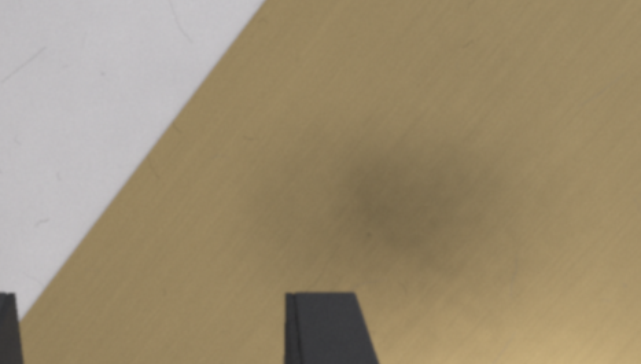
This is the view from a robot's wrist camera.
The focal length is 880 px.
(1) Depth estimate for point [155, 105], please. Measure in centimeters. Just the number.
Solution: 22.4
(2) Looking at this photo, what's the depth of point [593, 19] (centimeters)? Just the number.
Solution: 20.8
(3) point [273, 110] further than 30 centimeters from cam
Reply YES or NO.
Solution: NO.
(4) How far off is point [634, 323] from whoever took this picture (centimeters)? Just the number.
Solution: 21.2
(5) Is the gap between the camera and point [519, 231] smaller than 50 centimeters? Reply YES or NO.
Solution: YES.
